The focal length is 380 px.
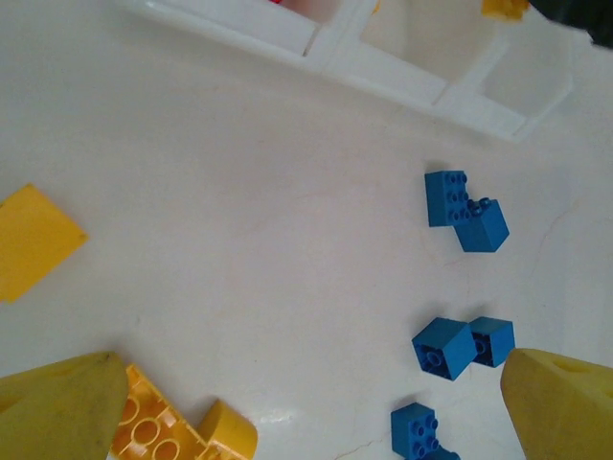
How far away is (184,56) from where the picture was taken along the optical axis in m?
0.219

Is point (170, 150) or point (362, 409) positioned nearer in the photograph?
point (170, 150)

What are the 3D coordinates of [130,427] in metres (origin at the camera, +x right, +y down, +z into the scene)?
(-0.084, 0.095, 0.178)

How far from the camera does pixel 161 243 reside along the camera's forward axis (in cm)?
20.9

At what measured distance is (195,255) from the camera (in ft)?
0.720

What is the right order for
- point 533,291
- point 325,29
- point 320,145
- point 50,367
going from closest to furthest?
point 50,367 → point 325,29 → point 320,145 → point 533,291

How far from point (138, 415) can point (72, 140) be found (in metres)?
0.139

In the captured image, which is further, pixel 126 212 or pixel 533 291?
pixel 533 291

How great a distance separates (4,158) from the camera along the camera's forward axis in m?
0.172

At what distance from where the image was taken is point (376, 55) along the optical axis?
24.4 cm

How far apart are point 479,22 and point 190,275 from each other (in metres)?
0.267

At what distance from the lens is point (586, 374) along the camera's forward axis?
0.075m

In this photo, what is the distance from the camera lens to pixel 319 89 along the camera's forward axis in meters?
0.273

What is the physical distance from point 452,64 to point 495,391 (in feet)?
1.060

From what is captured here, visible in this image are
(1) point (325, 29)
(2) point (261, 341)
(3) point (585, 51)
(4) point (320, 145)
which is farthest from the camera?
(3) point (585, 51)

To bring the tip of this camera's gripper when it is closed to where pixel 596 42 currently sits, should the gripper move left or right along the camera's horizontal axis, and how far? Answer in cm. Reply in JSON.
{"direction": "right", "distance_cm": 12.4}

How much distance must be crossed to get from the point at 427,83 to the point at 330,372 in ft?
0.729

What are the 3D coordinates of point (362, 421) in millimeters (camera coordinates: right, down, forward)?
(43, 147, 286)

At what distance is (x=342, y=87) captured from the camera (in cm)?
28.5

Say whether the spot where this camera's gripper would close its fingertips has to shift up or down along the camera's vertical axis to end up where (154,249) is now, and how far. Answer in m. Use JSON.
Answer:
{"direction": "up", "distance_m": 0.024}

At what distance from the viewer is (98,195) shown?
0.632 ft

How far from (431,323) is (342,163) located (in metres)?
0.164

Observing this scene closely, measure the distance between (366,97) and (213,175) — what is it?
14.5cm

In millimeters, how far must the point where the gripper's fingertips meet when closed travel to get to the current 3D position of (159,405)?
129

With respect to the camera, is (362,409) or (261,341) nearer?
(261,341)

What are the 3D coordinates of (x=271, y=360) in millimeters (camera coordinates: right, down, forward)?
(-23, 85, 245)

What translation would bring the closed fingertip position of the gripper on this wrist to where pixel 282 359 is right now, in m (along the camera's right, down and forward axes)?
(-0.018, 0.052, 0.156)
